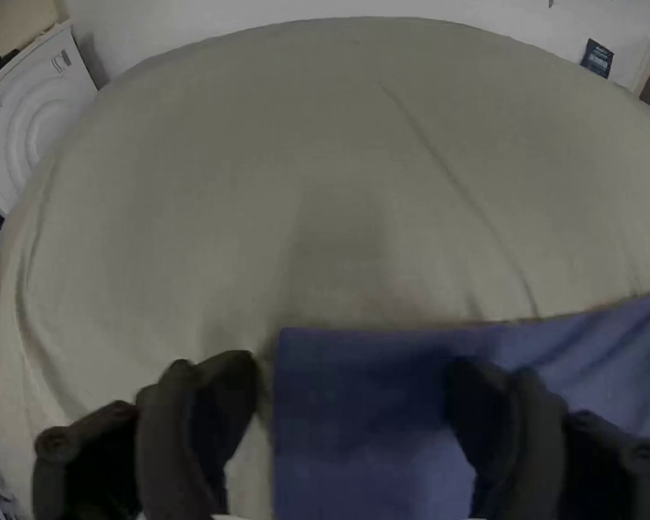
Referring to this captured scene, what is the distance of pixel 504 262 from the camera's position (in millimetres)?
117

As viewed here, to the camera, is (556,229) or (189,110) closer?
(556,229)

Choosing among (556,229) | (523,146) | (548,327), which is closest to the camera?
(548,327)

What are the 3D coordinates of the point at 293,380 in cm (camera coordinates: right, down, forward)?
(-1.5, 5.6, 11.0)

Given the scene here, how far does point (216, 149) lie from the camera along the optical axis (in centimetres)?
18.9

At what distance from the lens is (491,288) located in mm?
113

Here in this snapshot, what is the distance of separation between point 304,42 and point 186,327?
466 millimetres

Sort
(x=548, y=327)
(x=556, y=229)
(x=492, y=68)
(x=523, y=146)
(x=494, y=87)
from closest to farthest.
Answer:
(x=548, y=327), (x=556, y=229), (x=523, y=146), (x=494, y=87), (x=492, y=68)

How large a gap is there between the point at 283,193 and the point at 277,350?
0.305 ft

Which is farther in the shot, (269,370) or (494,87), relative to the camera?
(494,87)

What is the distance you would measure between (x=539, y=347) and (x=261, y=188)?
190 millimetres

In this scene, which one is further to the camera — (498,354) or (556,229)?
(556,229)

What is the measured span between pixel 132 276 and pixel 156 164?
0.115 metres

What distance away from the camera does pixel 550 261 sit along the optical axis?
113 mm

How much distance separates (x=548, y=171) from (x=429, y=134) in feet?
0.354

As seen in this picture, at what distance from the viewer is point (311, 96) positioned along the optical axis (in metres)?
0.215

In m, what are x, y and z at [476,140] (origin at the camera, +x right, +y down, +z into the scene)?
(0.120, -0.096, 0.165)

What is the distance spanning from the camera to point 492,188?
141mm

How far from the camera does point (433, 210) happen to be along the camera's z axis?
13.7cm

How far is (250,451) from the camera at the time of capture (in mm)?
94

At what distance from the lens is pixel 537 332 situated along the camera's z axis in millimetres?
97

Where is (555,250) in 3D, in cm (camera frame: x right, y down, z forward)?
(14.3, -0.4, 11.5)

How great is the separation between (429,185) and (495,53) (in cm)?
45.2
